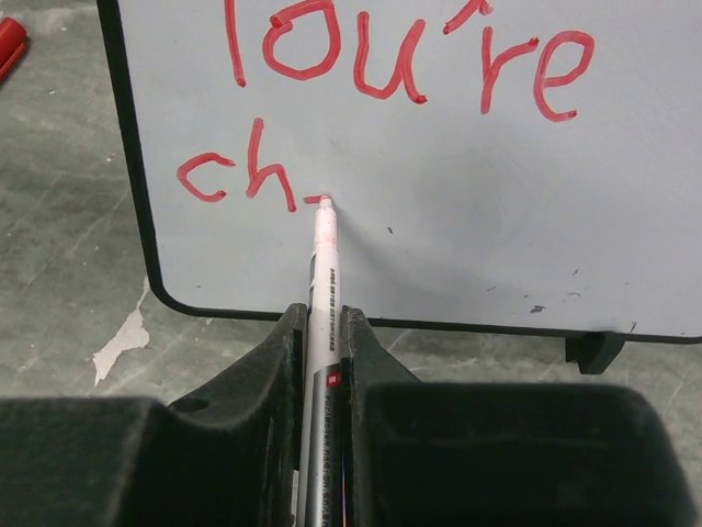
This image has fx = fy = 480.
### Tell me the distance from the viewpoint to point 126,344.
~9.3 inches

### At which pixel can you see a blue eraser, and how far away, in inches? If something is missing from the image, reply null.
null

### please estimate depth for the white marker
If something is missing from the image, reply null.
~6.0 inches

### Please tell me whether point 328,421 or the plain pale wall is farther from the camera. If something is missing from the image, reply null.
null

### Camera-to-point 586,262 range?
~8.4 inches

